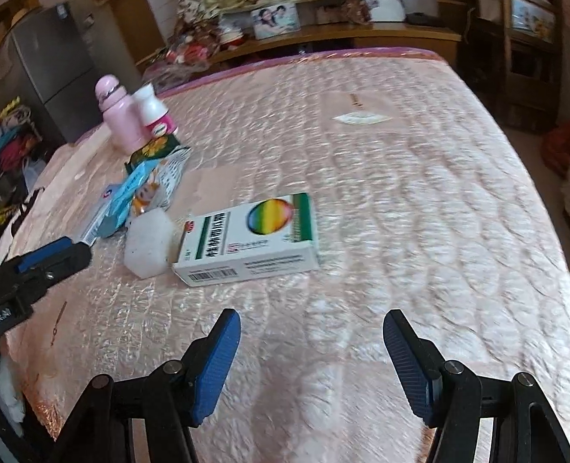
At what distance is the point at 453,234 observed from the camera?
0.547 feet

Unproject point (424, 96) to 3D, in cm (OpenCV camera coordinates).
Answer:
(19.5, -19.9, 30.7)

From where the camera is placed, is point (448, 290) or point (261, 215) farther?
point (261, 215)

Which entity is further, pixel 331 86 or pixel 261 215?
pixel 331 86

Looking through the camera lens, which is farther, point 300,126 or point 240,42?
point 240,42

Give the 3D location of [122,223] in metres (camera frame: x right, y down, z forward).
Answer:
(-0.187, -0.012, 0.264)

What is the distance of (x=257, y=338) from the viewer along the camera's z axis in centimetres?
15.9

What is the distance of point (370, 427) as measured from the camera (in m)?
0.107

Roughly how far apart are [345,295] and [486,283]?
99 mm

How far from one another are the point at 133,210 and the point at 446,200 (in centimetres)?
29.7

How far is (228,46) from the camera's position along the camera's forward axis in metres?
1.204

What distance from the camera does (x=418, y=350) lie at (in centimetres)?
7.5

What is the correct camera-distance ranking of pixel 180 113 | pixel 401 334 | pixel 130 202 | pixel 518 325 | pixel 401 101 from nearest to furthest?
pixel 401 334, pixel 518 325, pixel 130 202, pixel 401 101, pixel 180 113

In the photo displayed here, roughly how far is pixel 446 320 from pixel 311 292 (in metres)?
0.089

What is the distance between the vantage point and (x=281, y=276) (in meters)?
0.183

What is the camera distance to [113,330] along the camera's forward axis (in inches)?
7.54

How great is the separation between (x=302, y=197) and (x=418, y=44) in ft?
4.257

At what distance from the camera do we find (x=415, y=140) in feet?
0.802

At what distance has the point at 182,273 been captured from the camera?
0.182 m

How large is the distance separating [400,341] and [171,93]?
84.4 cm

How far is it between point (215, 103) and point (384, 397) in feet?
1.714

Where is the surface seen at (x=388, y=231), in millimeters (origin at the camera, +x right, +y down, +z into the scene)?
(76, -1, 184)

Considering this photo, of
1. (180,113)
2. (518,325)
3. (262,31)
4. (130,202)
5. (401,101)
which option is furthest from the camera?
(262,31)
